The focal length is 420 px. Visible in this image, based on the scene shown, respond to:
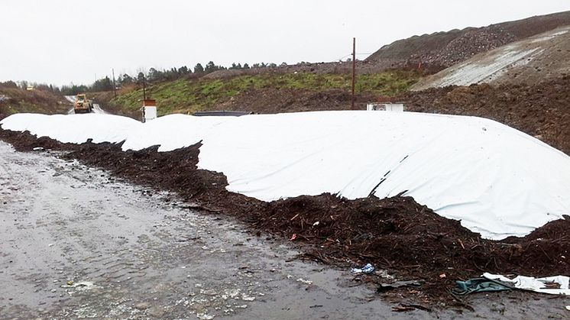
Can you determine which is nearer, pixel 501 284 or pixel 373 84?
pixel 501 284

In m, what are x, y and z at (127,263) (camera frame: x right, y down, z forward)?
(-2.12, 1.39, 5.66)

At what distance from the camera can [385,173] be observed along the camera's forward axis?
7387 mm

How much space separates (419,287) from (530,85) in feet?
61.8

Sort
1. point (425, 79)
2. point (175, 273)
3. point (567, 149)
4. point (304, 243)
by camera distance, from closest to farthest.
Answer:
point (175, 273)
point (304, 243)
point (567, 149)
point (425, 79)

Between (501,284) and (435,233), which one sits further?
(435,233)

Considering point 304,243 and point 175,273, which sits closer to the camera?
point 175,273

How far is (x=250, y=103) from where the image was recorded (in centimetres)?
3272

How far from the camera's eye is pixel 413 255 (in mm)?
5402

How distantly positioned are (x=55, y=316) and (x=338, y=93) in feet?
81.8

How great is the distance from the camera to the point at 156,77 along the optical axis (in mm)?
73812

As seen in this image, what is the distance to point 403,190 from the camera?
6.77m

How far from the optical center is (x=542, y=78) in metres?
20.4

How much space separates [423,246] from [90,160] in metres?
13.3

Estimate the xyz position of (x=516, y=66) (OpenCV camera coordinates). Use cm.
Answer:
(1317, -535, 2392)

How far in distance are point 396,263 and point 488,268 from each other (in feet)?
3.54

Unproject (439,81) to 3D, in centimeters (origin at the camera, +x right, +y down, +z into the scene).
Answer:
(1039, -529, 2820)

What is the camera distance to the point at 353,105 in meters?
20.0

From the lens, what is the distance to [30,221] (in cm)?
772

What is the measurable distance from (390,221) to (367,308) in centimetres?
203

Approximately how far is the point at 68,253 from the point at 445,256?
5.18 m

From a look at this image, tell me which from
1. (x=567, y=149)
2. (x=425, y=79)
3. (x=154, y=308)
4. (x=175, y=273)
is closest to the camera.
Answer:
(x=154, y=308)

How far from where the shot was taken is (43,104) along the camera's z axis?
173ft
